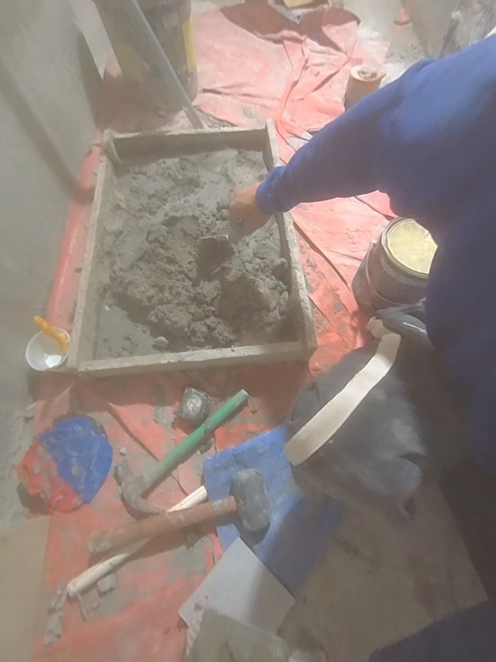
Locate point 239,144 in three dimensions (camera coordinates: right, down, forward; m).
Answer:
(-0.027, -0.604, 0.881)

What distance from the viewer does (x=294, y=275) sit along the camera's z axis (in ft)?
2.066

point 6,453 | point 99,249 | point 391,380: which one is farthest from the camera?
point 99,249

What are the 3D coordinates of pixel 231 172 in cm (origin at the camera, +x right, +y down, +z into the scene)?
(-5.3, -50.4, 86.4)

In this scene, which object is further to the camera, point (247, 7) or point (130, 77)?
point (247, 7)

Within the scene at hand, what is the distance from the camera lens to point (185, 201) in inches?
32.05

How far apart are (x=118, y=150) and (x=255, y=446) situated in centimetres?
95.7

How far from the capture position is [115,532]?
19.88 inches

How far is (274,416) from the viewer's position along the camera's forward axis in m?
0.623

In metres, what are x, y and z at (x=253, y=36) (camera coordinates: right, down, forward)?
(0.024, -1.310, 1.214)

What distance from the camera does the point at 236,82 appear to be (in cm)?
108.8

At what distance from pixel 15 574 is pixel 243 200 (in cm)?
77.3

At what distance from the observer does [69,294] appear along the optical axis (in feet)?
2.399

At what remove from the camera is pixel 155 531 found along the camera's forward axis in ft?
1.686

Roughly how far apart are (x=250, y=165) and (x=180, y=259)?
0.415 metres

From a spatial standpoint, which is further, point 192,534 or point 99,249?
point 99,249

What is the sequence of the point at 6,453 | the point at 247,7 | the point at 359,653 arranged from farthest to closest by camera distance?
the point at 247,7 → the point at 6,453 → the point at 359,653

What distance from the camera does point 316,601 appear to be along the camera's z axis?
1.691 feet

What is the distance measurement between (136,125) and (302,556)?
4.633 feet

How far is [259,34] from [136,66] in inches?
29.16

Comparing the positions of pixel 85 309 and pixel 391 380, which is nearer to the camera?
pixel 391 380

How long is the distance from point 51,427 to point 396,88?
82.0 centimetres

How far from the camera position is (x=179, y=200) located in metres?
0.810
